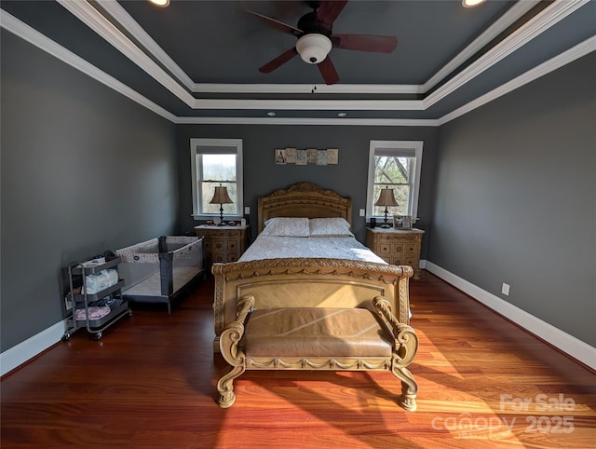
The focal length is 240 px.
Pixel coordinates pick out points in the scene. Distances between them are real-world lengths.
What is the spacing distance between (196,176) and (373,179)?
3.16 m

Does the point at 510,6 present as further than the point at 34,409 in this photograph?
Yes

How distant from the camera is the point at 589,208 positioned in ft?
6.53

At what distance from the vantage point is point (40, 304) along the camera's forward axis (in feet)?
6.69

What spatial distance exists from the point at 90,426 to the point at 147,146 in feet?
10.5

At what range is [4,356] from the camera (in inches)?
69.7

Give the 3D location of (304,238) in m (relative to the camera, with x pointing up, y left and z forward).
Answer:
(-0.20, -0.10, 3.51)

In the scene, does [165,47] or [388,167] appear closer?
[165,47]

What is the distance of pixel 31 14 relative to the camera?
171 centimetres

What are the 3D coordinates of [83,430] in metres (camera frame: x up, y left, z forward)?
(-1.20, 1.25, 1.40)

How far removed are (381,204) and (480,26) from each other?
228 centimetres

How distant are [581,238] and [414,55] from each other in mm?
2382

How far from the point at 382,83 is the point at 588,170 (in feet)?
7.84

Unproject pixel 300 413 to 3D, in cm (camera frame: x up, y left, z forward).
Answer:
(-121, -1, 154)

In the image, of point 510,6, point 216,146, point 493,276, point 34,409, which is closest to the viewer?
point 34,409

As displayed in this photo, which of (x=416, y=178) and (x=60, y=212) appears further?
(x=416, y=178)

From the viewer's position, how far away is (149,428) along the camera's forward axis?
1.42 meters

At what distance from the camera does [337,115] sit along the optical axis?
3.79 meters

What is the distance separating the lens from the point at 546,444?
1.37 m

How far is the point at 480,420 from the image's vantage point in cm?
150

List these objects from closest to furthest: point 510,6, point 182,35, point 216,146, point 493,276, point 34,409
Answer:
point 34,409
point 510,6
point 182,35
point 493,276
point 216,146

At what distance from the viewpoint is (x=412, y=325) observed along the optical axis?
2.59 metres

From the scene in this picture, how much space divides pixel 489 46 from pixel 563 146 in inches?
47.3
